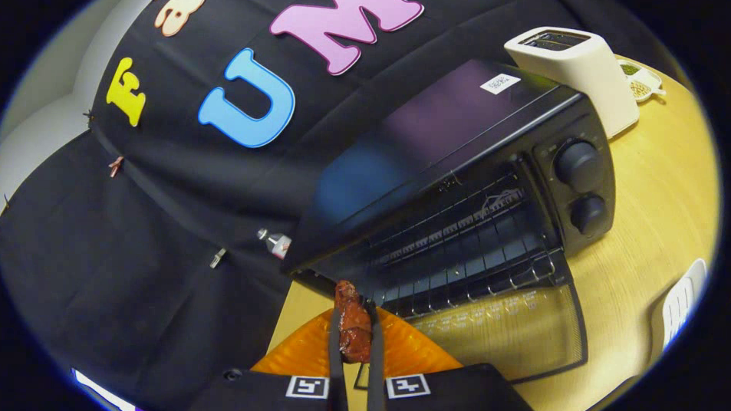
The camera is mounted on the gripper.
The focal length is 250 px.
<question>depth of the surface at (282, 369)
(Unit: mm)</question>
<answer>68 millimetres.</answer>
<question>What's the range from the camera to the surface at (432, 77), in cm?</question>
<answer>57.7 centimetres.</answer>
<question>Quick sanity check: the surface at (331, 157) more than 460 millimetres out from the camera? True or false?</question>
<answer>True.</answer>
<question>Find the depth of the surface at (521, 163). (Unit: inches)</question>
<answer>5.7 inches.</answer>
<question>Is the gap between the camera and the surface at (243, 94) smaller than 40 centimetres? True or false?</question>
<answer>False.</answer>
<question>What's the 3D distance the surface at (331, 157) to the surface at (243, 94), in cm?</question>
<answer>36.7 centimetres.</answer>
